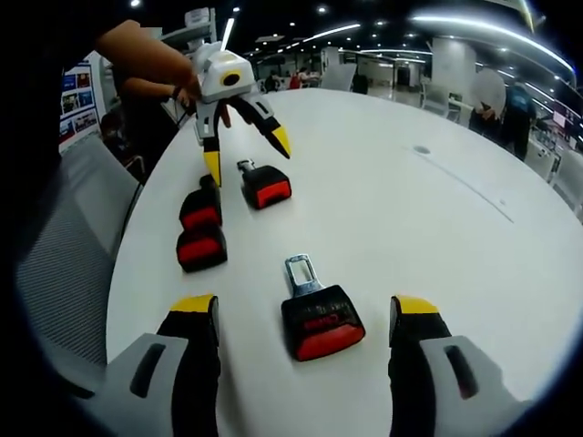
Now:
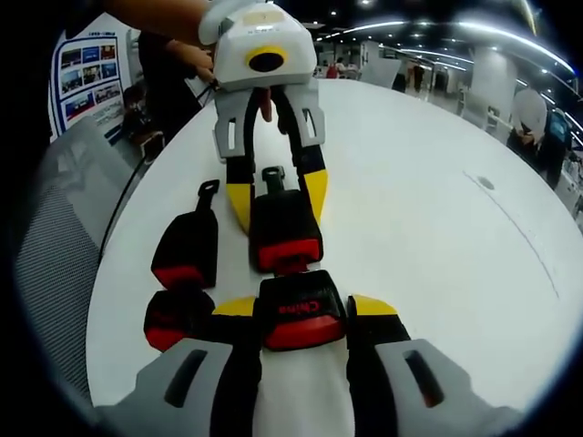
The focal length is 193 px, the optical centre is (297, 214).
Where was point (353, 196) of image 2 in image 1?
[306, 170]
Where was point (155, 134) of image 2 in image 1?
[135, 158]
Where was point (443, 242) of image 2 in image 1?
[372, 186]
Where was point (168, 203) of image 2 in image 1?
[174, 196]
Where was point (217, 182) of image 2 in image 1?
[210, 176]
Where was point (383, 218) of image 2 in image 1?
[326, 178]
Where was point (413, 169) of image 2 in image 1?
[353, 149]
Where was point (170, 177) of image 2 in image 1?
[170, 181]
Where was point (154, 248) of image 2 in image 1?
[169, 222]
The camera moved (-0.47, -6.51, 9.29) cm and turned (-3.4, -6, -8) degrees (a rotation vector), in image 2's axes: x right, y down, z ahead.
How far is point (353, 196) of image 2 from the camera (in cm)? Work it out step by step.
Same point in image 1: (306, 170)
Lens distortion: small
Without the rotation = (306, 170) rotated by (3.4, 6, 8) degrees = (334, 160)
Parallax in y = 160 - 196 = -36 px
Pixels from centre = 160 - 214 = -54 px
Depth = (focal length × move down - pixels from centre × move ahead) / parallax = (193 × (-6.51) - (-54) × 9.29) / (-36) = (-1256.43 - (-501.66)) / (-36) = -754.77 / (-36) = 21.0 cm
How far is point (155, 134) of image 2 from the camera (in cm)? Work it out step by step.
Same point in image 1: (135, 158)
Lens distortion: too large to triangulate
Depth by eye ≈ 127.0 cm
